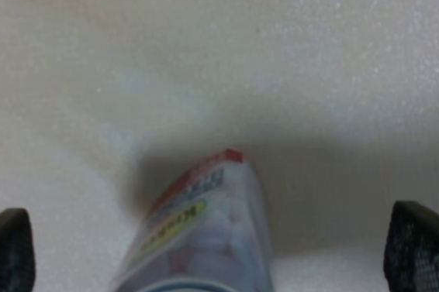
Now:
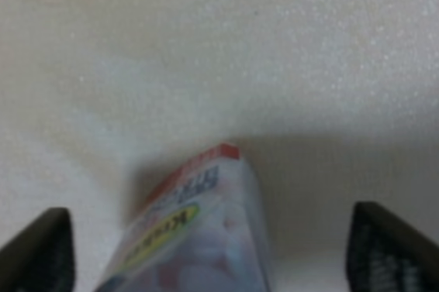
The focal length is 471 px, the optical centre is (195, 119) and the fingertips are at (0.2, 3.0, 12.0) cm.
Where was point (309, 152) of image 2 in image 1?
[307, 157]
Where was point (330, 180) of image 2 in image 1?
[327, 183]
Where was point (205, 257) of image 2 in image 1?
[213, 245]
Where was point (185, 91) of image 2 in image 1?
[192, 100]
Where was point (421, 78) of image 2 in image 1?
[408, 89]
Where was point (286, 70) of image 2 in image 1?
[285, 82]
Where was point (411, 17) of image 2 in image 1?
[398, 34]
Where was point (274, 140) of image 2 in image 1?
[275, 145]
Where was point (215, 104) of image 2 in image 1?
[220, 112]
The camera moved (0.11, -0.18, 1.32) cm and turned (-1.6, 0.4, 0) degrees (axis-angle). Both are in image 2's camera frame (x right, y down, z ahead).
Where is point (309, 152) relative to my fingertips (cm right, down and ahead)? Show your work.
Match in image 1: (307, 157)
Lens distortion: small
Corrected for the turn = (307, 157) rotated by (1.6, -0.4, 0) degrees = (303, 144)
Shift in y = 144 − 152 = -8 px, too small to triangulate
Depth ≈ 14.3 cm
Right of the camera = (x − centre x) × depth / focal length = (309 − 195) × 14.3 / 471 = 3.5 cm
Down from the camera = (y − centre y) × depth / focal length = (152 − 119) × 14.3 / 471 = 1.0 cm
From the fingertips = (right, down, depth) − fingertips = (3.5, 1.0, 14.3) − (0.2, 3.0, 12.0) = (3.3, -2.0, 2.3) cm
Between the fingers? no
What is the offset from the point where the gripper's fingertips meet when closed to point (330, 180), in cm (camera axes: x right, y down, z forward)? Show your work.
Match in image 1: (327, 183)
Lens distortion: small
Corrected for the turn = (327, 183) rotated by (1.6, -0.4, 0) degrees = (323, 170)
Shift in y = 170 − 180 = -10 px
Pixels from centre = 170 − 119 = 51 px
Depth = (focal length × move down − pixels from centre × move ahead) / shift = (471 × (-0.18) − 51 × 1.32) / (-10) = (-84.78 − 67.32) / (-10) = -152.1 / (-10) = 15.2 cm
Right of the camera = (x − centre x) × depth / focal length = (330 − 195) × 15.2 / 471 = 4.4 cm
Down from the camera = (y − centre y) × depth / focal length = (180 − 119) × 15.2 / 471 = 2.0 cm
From the fingertips = (right, down, depth) − fingertips = (4.4, 2.0, 15.2) − (0.2, 3.0, 12.0) = (4.2, -1.0, 3.2) cm
Between the fingers? no
